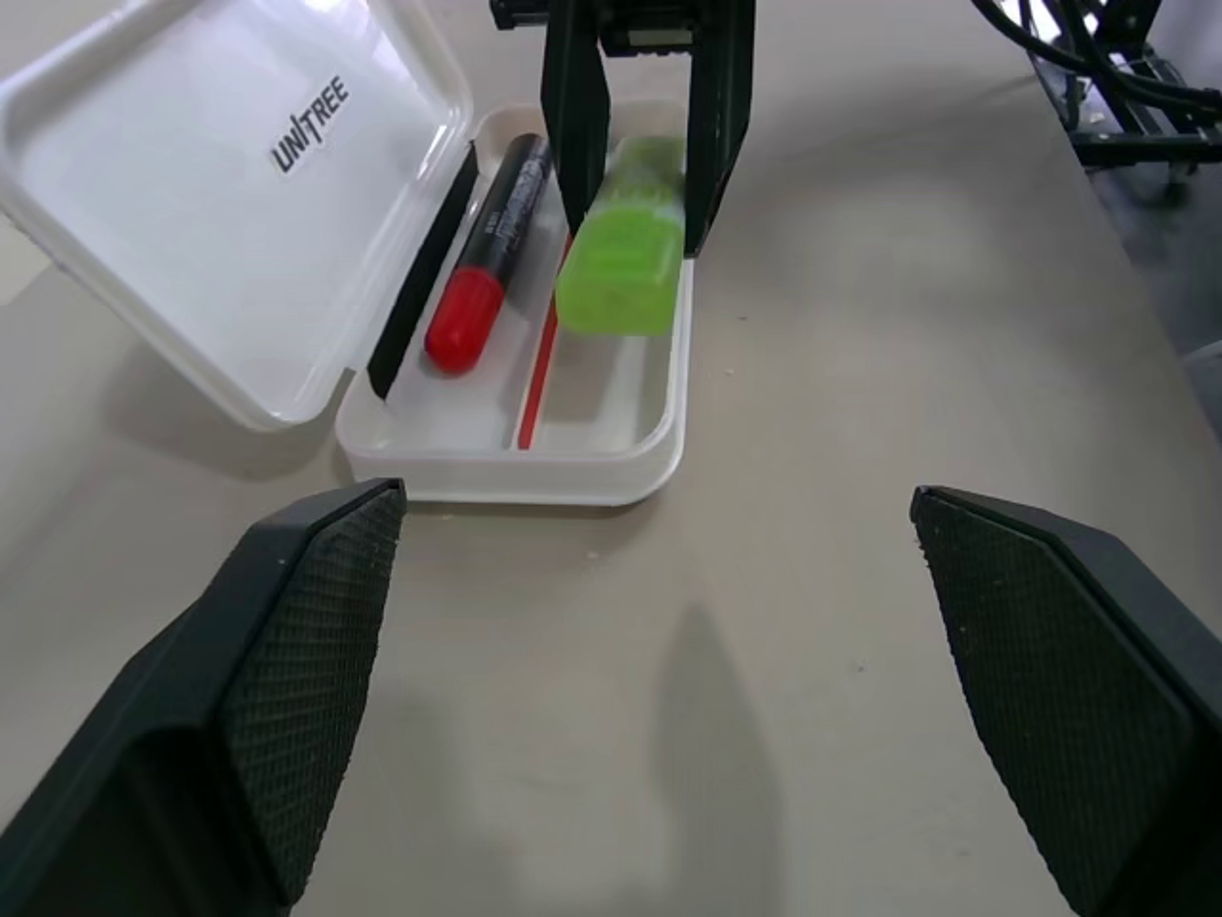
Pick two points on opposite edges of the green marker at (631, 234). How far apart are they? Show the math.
Actual size ≈ 2.5 cm
Opposite edges: (578, 230), (685, 239)
Apparent size = √((685 − 578)² + (239 − 230)²) = 107 px
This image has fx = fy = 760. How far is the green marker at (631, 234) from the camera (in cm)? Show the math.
Distance = focal length × actual size / apparent size = 760 × 2.5 / 107 = 17.8 cm
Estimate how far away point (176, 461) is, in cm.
18.8
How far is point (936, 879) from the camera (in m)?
0.112
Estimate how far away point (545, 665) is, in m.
0.144
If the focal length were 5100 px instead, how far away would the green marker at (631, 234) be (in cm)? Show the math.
Distance = focal length × actual size / apparent size = 5100 × 2.5 / 107 = 119.2 cm
